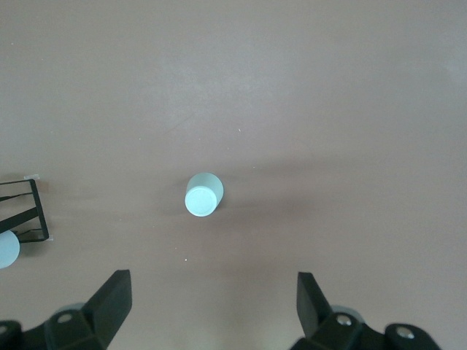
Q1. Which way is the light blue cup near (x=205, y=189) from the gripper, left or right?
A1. Left

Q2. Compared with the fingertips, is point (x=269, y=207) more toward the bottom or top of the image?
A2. Top

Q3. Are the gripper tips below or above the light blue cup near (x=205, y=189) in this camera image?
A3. Below

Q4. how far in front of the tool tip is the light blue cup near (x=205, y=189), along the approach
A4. About 0.334 meters

